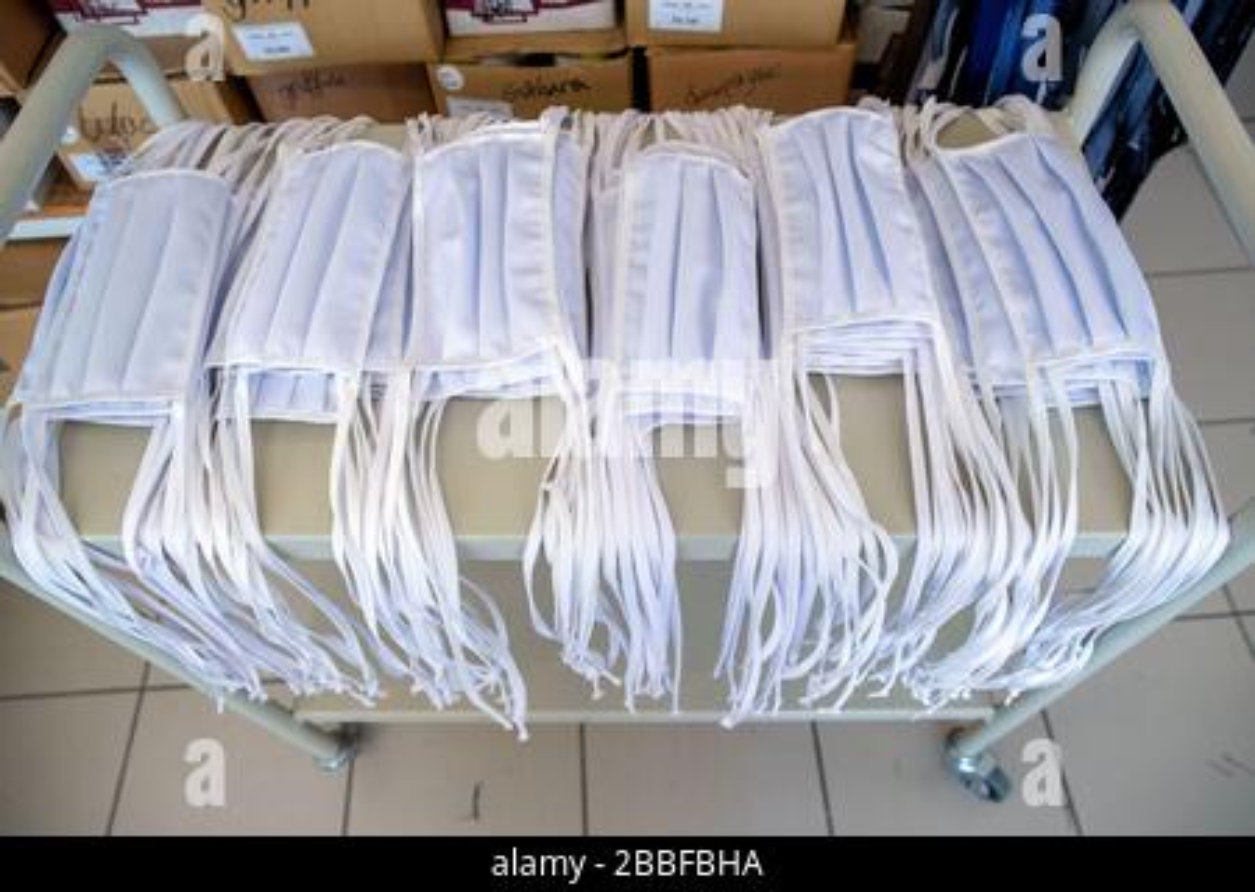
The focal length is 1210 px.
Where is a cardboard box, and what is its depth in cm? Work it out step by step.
Location: (751, 79)
Edges: (651, 82), (849, 76)
Size in pixels = sqrt((849 - 651)^2 + (82 - 76)^2) = 198 px
Physical size ≈ 22.5 cm
Distance = focal length * physical size / size in pixels = 1210 * 22.5 / 198 = 137.5 cm
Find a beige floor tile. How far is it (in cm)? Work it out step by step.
Location: (924, 784)
Edges: (824, 765), (1066, 809)
Size in pixels = sqrt((1066 - 824)^2 + (809 - 765)^2) = 246 px
Physical size ≈ 28.9 cm
Distance = focal length * physical size / size in pixels = 1210 * 28.9 / 246 = 142.2 cm
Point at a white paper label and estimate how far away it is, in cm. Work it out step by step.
Location: (274, 40)
Edges: (235, 37), (310, 45)
Size in pixels = sqrt((310 - 235)^2 + (45 - 37)^2) = 75 px
Physical size ≈ 8.2 cm
Distance = focal length * physical size / size in pixels = 1210 * 8.2 / 75 = 132.3 cm
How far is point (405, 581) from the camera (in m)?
0.927
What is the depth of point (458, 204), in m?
0.996
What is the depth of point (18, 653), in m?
1.530
